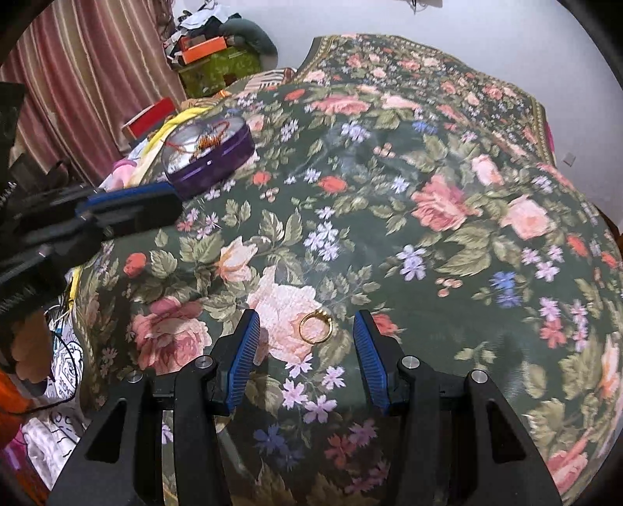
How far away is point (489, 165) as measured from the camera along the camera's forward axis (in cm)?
15.7

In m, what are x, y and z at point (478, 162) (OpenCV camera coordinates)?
(0.156, -0.085, 0.160)

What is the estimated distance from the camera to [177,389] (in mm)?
61

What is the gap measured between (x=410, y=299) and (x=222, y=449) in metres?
0.127

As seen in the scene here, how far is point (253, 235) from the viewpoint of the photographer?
0.173 m

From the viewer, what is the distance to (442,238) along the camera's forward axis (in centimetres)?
14.2

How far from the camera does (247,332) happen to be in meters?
0.098

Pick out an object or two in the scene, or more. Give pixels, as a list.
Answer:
- gold ring (315, 328)

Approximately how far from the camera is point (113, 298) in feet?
0.505

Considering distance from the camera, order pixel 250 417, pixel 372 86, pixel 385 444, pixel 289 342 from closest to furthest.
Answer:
pixel 385 444
pixel 250 417
pixel 289 342
pixel 372 86

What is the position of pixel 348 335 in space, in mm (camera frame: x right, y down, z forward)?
(24, 42, 125)

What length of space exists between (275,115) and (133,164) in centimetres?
56.3

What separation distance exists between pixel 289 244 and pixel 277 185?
0.063 meters

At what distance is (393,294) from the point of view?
13.0 centimetres

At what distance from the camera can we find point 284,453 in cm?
8.3

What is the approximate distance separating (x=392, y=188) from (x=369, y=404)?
0.510 feet

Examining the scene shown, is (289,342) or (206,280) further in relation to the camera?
(206,280)

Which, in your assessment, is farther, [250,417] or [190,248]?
[190,248]
